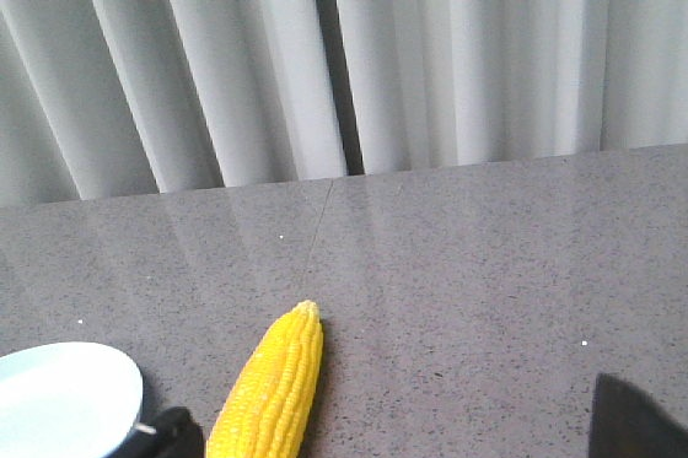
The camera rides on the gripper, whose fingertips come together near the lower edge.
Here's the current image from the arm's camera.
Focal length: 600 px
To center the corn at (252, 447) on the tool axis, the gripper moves 7.8 centimetres to the left and 12.9 centimetres down.
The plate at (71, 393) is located 41.1 centimetres from the end effector's fingertips.
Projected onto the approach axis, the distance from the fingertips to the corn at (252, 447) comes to 17.8 centimetres.
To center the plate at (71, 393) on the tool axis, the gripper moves 23.9 centimetres to the left and 16.5 centimetres down.
